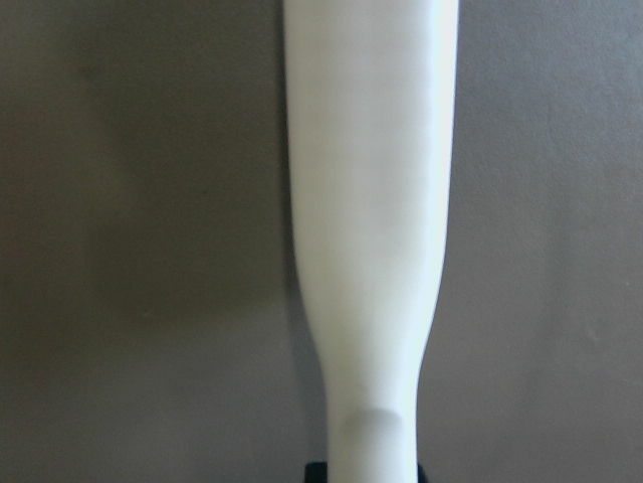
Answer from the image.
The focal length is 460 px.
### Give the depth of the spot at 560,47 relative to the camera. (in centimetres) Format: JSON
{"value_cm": 17.3}

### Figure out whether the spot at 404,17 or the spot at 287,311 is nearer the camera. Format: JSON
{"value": "spot at 404,17"}

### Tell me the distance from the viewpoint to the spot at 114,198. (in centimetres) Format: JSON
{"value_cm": 17.3}

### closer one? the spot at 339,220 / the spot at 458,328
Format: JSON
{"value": "spot at 339,220"}

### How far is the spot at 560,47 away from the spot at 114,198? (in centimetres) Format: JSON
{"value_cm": 17.6}

